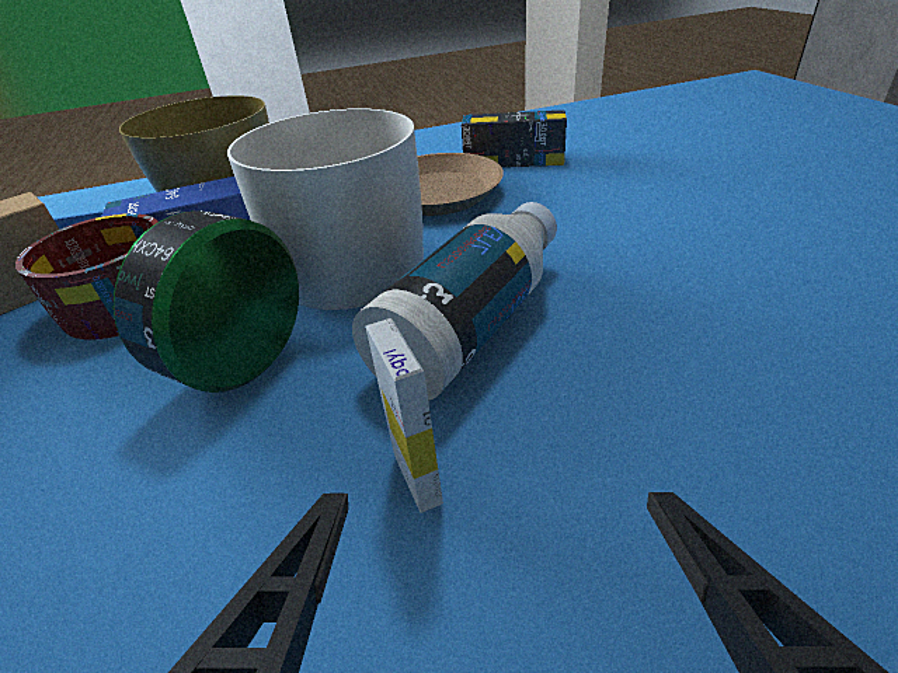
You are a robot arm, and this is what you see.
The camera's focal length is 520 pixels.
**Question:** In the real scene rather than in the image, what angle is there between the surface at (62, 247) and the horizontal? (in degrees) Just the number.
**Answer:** 90

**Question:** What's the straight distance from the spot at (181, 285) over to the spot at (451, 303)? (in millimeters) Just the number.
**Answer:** 114

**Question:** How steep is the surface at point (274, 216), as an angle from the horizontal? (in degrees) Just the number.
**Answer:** 89

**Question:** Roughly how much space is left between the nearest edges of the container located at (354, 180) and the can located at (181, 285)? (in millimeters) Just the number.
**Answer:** 12

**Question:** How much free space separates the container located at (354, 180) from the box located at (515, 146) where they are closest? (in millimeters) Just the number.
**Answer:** 131

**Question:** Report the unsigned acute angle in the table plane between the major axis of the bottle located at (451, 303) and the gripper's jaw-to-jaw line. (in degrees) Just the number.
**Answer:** 57

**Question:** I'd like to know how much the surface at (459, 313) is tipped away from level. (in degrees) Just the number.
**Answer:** 53

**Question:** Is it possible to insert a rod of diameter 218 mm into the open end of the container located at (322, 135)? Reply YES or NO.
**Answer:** NO.

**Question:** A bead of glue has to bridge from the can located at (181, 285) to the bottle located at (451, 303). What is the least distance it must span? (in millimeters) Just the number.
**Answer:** 50

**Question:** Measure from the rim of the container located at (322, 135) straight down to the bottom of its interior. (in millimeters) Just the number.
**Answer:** 83

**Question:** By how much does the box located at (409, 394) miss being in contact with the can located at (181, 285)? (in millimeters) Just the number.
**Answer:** 92

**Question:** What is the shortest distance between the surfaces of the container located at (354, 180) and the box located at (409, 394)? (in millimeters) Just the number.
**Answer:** 115

